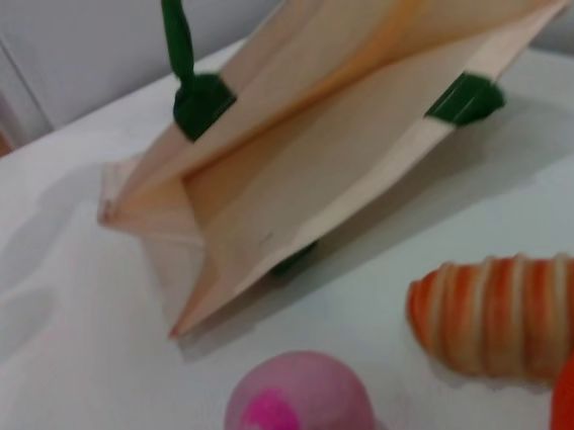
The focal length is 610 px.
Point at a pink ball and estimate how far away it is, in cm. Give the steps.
Location: (300, 425)
Edge pixels: (226, 418), (374, 418)
Size in the image = 374 - 226 = 148 px
True size ≈ 6.2 cm
Distance from the camera = focal length * true size / size in the image = 610 * 6.2 / 148 = 25.6 cm
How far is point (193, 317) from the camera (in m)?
0.38
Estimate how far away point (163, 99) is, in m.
0.76
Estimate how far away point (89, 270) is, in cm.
48.4
